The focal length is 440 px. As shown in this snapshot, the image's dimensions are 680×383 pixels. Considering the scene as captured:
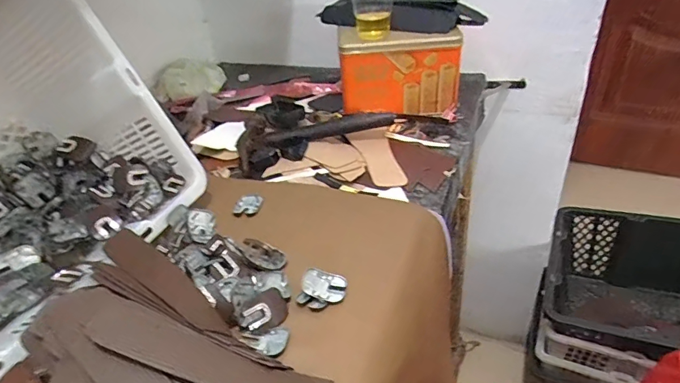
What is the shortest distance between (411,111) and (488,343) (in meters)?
0.828

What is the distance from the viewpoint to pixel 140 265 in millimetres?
394

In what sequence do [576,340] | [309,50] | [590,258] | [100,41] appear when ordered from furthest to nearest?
[590,258] > [309,50] > [576,340] > [100,41]

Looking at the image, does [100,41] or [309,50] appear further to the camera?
[309,50]

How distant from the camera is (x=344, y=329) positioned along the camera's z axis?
1.210 feet

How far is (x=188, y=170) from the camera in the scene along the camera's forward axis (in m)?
0.513

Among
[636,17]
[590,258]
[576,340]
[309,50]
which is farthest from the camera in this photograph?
[636,17]

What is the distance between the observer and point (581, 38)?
2.455 ft

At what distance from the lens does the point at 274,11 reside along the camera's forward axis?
974 mm

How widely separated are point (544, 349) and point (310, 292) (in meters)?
0.762

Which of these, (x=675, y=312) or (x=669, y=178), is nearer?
(x=675, y=312)

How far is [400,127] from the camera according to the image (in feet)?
2.258

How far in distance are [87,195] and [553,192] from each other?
915 mm

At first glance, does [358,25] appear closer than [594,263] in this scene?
Yes

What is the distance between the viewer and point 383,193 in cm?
56.2

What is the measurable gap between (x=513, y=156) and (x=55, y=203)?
83.8 centimetres

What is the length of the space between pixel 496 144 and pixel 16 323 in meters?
0.857

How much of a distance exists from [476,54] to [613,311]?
28.29 inches

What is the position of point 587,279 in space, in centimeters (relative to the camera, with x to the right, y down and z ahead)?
(65.0, 23.1, 116.3)

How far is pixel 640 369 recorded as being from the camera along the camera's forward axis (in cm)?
86.0

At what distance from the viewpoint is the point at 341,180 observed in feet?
1.889

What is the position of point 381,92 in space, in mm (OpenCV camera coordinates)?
(65, -156, 695)

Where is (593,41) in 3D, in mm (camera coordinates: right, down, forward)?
(435, -258, 762)
